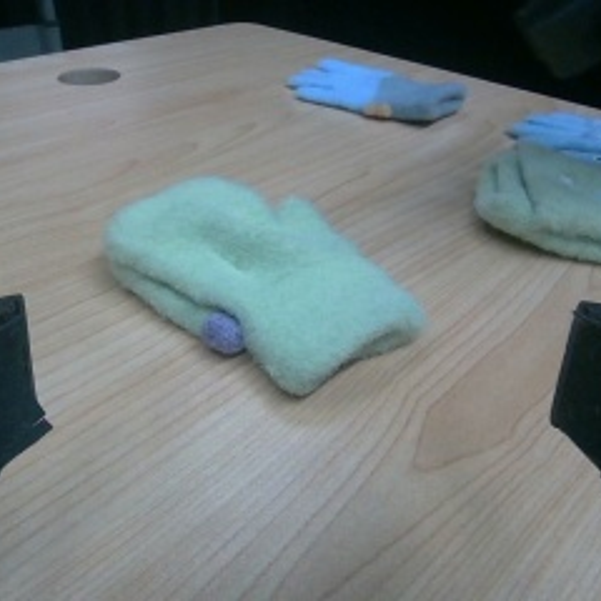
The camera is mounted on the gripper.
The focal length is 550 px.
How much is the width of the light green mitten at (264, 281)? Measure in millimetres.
My estimate is 107 millimetres.
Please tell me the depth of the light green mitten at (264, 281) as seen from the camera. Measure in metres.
Close to 0.190 metres.
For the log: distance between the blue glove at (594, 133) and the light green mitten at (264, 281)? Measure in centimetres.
Roughly 27.1 centimetres.
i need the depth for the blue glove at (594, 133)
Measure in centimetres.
33.3 centimetres.
